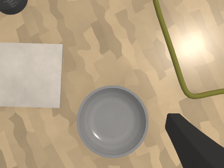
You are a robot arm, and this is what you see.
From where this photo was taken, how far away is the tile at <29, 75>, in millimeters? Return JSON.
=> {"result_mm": 230}
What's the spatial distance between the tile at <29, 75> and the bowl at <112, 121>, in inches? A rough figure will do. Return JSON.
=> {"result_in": 5}
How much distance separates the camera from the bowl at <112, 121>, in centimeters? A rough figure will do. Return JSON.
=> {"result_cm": 23}
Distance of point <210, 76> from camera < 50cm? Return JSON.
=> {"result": true}
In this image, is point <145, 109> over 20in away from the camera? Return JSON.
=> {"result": false}
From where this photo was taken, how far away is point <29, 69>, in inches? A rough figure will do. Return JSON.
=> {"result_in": 9}
